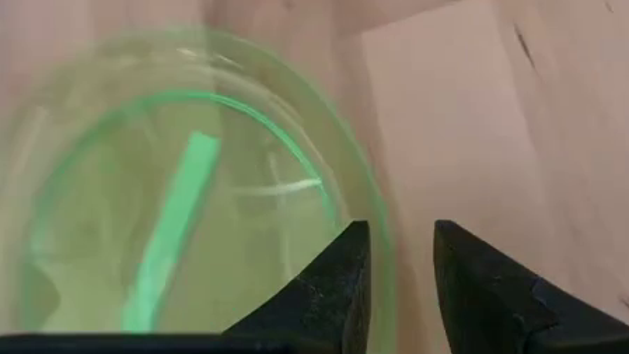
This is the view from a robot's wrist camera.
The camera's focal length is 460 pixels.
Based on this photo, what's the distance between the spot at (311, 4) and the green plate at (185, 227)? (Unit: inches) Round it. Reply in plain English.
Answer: Roughly 3 in.
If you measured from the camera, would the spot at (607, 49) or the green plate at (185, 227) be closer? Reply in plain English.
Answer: The spot at (607, 49) sits closer.
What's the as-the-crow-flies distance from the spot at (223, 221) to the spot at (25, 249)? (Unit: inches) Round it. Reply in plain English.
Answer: About 3 in.
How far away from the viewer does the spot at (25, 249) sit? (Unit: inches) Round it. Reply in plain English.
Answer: 7 in from the camera.
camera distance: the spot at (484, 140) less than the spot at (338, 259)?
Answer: no
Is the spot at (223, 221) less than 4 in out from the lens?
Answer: no
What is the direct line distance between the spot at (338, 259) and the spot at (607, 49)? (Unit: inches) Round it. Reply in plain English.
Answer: Roughly 4 in in a straight line.
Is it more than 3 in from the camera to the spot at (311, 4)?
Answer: yes
